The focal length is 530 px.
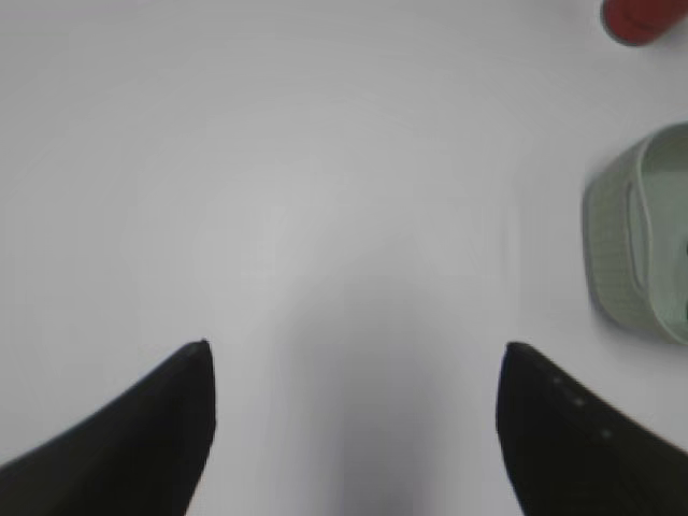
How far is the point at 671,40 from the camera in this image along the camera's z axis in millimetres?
425

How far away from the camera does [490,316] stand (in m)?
0.403

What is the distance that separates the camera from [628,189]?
1.133 feet

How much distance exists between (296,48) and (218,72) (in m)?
0.065

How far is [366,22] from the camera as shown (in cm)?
43.0

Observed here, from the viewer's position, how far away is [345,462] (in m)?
0.394

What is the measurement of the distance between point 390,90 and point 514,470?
358 mm

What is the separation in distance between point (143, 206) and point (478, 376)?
290 millimetres

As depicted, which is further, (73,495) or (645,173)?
(645,173)

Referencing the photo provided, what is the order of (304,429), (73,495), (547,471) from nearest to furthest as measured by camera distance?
1. (73,495)
2. (547,471)
3. (304,429)

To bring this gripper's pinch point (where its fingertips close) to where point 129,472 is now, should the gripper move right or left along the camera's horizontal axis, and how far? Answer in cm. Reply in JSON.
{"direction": "left", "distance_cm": 3.4}

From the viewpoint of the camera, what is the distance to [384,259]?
0.410m

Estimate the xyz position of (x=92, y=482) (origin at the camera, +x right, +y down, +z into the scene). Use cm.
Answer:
(-3.2, 3.0, 6.8)

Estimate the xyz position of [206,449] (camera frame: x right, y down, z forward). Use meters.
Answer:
(-0.030, 0.045, 0.115)

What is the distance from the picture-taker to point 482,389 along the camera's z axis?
0.397 metres

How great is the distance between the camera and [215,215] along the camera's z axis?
16.37 inches

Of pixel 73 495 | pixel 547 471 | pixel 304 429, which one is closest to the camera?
pixel 73 495

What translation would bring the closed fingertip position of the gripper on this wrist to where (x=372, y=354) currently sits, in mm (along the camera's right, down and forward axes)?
(17, 52, 282)

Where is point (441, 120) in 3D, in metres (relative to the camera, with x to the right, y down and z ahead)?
(0.075, -0.097, 0.421)

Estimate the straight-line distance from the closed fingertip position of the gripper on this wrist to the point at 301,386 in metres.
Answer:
0.293

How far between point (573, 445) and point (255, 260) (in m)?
0.345

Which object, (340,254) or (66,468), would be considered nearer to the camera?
(66,468)

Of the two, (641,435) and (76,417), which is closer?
(641,435)

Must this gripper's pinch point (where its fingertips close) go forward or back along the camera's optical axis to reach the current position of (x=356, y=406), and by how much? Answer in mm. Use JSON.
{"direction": "forward", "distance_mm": 278}

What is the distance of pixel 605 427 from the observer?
0.272ft

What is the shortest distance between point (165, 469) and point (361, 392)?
0.318 m

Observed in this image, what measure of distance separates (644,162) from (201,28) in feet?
1.188
